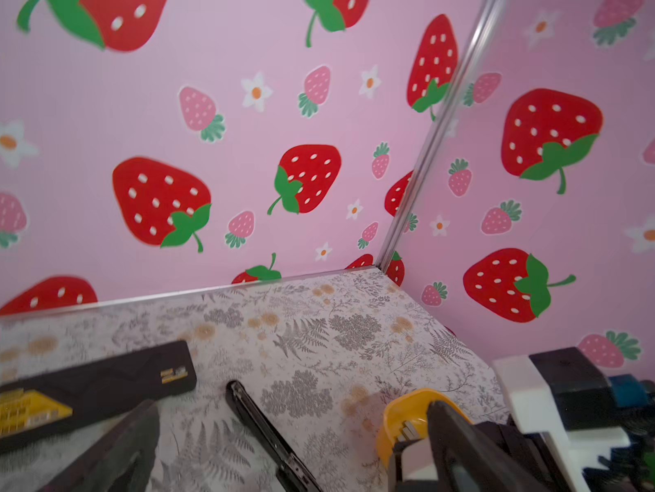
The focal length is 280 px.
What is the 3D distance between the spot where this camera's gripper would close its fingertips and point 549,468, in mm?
207

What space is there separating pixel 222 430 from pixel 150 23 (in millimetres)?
583

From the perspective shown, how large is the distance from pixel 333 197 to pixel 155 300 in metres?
0.502

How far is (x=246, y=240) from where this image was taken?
0.668m

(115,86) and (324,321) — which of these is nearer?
(115,86)

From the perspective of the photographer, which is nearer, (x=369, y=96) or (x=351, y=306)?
(x=369, y=96)

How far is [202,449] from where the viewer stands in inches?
14.26

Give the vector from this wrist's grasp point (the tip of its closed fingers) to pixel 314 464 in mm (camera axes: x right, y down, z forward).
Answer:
(-8, 251, 308)

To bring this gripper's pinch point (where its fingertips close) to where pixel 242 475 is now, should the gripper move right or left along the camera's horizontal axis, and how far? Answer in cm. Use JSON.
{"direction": "left", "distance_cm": 10.5}

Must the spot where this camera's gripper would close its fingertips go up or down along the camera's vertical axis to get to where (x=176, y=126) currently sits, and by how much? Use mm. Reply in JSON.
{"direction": "up", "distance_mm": 254}

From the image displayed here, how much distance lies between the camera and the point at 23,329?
411mm

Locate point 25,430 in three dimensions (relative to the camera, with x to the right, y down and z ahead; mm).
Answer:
(-377, 215, 289)

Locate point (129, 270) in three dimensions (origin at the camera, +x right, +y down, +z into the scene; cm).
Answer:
(-41.7, 4.8, 53.0)

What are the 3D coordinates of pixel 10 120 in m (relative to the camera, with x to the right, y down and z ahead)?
(-0.450, -0.168, 0.344)

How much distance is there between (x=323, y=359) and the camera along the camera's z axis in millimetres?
568

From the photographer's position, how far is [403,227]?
977mm

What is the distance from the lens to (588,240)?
623mm

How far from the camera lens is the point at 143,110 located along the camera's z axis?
1.418ft

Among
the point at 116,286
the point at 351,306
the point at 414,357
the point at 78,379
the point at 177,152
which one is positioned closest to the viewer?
the point at 78,379

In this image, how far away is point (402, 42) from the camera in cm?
66.0

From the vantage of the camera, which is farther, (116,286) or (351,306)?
(351,306)

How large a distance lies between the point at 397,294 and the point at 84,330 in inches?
30.68

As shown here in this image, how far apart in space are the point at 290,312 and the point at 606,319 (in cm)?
64.1

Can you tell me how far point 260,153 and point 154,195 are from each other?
0.750 ft

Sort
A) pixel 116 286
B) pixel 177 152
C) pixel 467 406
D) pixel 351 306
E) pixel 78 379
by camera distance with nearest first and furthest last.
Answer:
pixel 78 379 → pixel 177 152 → pixel 116 286 → pixel 467 406 → pixel 351 306

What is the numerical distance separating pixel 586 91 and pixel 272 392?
0.813m

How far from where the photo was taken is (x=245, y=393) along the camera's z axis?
1.382 ft
